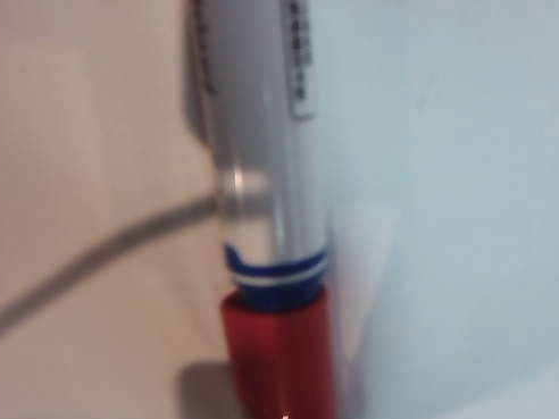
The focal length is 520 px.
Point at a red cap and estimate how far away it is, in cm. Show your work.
Position in the image: (278, 350)
Endpoints: (236, 386), (331, 378)
Size in pixels = √((331 − 236)² + (386 − 378)²) = 95 px
True size ≈ 1.5 cm
Distance from the camera = focal length × true size ÷ size in pixels = 520 × 1.5 ÷ 95 = 8.2 cm
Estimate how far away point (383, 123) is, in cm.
7.6
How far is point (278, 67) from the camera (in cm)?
6.6
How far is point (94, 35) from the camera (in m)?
0.075
